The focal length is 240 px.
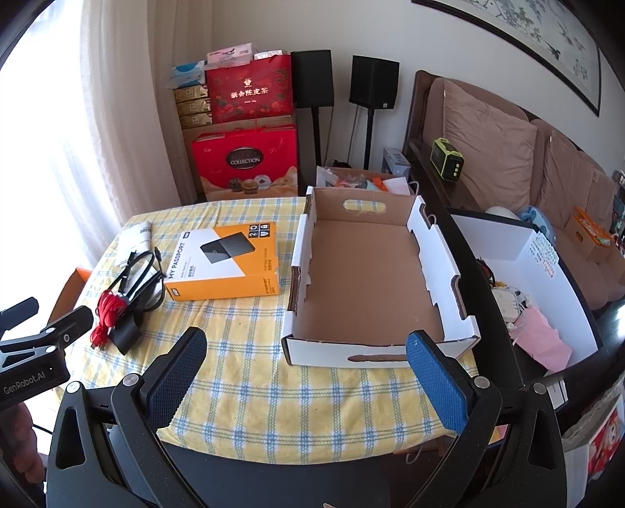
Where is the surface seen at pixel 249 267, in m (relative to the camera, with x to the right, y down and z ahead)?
(-0.066, 0.009, 0.272)

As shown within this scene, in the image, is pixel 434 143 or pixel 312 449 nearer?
pixel 312 449

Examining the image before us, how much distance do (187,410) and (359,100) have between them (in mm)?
1062

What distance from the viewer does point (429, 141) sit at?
0.869 meters

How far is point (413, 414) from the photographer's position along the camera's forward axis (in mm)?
182

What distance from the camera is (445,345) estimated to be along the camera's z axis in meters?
0.177

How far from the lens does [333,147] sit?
41.81 inches

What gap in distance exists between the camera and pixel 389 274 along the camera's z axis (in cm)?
31.4

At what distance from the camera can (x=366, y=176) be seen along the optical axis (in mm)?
830

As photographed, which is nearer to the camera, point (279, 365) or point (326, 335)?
point (279, 365)

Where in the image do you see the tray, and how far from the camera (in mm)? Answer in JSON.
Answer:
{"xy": [363, 281], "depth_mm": 305}

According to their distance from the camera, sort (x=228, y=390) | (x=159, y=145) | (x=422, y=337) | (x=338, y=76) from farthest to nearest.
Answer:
1. (x=338, y=76)
2. (x=159, y=145)
3. (x=228, y=390)
4. (x=422, y=337)

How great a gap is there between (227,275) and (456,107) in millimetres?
1011

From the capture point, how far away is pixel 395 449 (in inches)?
6.59

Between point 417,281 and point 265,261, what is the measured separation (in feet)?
0.667

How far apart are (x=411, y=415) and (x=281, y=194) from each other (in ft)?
2.418

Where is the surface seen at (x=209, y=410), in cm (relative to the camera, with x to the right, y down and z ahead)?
(-9.4, 14.7, 18.7)

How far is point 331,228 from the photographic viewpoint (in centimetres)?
38.2
